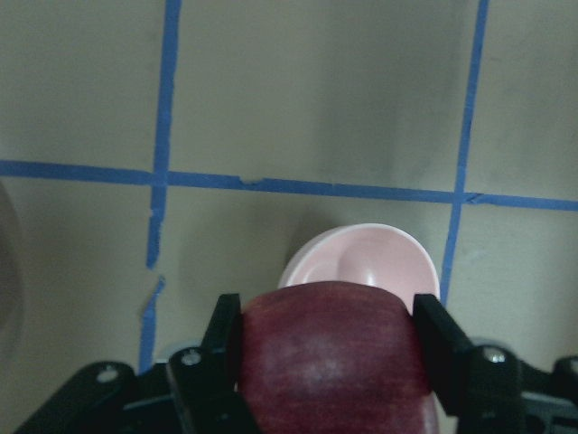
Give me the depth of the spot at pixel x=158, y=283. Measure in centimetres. 29.2 centimetres.
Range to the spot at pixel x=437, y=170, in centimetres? I'd say 35.2 centimetres.
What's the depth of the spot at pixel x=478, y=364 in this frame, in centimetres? Approximately 10.3 centimetres.
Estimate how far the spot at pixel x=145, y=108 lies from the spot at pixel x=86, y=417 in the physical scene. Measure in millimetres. About 226 millimetres.
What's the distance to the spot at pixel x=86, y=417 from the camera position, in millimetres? Close to 87 millimetres.
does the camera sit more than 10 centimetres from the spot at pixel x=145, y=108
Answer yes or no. yes
